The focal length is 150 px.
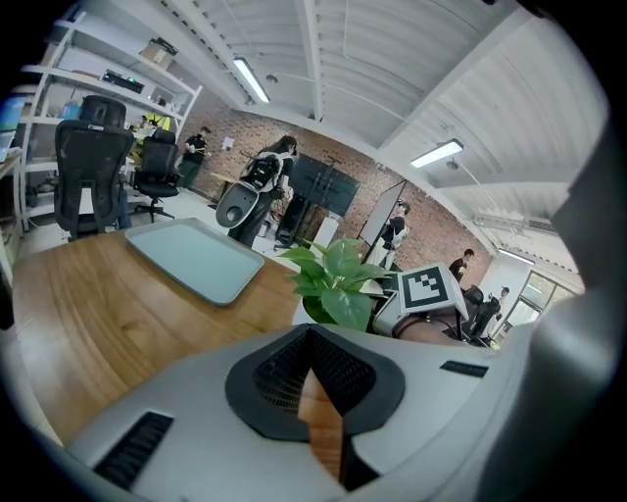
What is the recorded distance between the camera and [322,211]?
315.0 centimetres

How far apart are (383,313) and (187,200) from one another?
12.285 feet

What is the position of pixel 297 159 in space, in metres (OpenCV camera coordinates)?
(-0.226, -1.509, 2.325)

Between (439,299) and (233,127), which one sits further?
(233,127)

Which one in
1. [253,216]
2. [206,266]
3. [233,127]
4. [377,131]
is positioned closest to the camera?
[206,266]

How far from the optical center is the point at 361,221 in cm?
322.7

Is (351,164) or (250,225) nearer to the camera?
(250,225)

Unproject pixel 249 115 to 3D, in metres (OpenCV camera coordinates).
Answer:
(-1.526, -3.294, 2.807)

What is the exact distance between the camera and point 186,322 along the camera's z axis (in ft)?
0.596

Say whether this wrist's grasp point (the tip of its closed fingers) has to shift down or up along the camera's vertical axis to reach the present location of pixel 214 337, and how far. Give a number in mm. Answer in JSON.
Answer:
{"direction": "down", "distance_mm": 91}

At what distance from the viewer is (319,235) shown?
117.34 inches

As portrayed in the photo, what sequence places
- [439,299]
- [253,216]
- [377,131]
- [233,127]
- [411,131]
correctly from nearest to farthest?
[439,299] → [253,216] → [411,131] → [377,131] → [233,127]

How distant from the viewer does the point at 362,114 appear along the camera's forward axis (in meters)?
2.129

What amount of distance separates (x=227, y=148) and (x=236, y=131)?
0.481m

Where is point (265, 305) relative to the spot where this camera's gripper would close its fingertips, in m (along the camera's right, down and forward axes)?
(-0.108, 0.079, 0.203)

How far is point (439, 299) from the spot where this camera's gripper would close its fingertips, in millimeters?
134

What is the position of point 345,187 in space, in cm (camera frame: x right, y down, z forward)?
(59.9, -101.6, 240.4)

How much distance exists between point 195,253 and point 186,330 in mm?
228

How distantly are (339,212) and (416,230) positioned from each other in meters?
2.176

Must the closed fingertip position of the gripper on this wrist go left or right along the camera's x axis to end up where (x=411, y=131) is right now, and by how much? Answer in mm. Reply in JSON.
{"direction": "right", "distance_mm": 1760}

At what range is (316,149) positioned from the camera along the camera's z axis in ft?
9.548

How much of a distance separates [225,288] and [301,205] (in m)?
2.607

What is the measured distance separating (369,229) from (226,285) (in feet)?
7.128

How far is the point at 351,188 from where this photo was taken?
2.413 metres

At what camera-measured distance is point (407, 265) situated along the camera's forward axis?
131.40 inches

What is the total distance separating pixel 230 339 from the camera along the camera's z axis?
0.660 feet

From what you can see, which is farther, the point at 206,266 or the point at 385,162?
the point at 385,162
